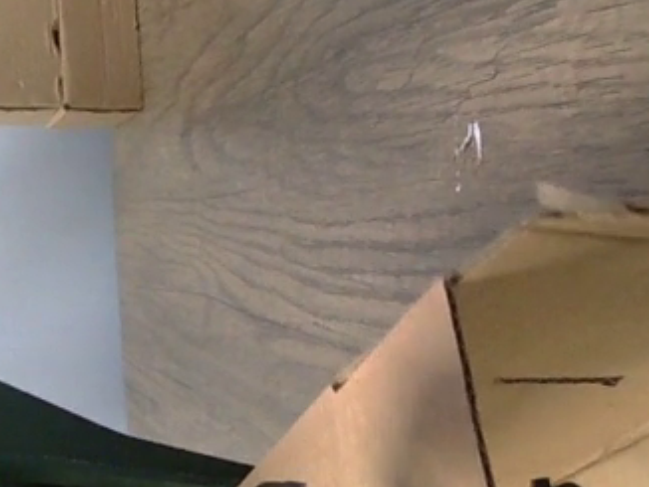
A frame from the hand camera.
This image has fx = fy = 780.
Prompt: How much distance separates the camera from the spot at pixel <38, 189>? Round it.
Response: Roughly 71 cm

Prompt: How much distance separates the camera from the spot at pixel <16, 26>? Round it.
Response: Roughly 54 cm

Prompt: How much distance separates the camera from the spot at pixel <56, 275>? Round it.
Response: Roughly 72 cm

Prompt: How much distance separates the camera from the spot at pixel <94, 348>? Round it.
Response: Roughly 74 cm

Prompt: How much distance separates the camera from the spot at pixel <321, 271>? Round it.
Response: Roughly 33 cm

Prompt: How much distance separates the camera from the spot at pixel <291, 179>? Round it.
Response: Roughly 35 cm

